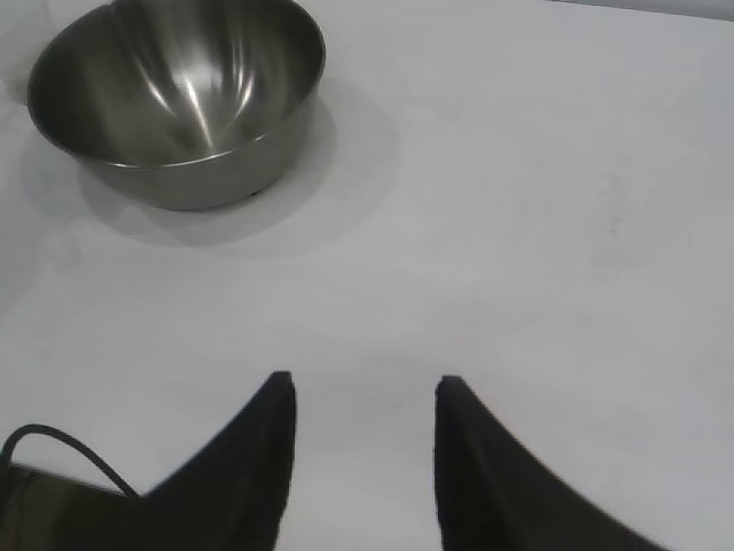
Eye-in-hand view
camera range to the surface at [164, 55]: 47.5 centimeters.
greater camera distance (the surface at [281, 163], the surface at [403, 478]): The surface at [281, 163].
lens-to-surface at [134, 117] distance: 46.6 centimeters.
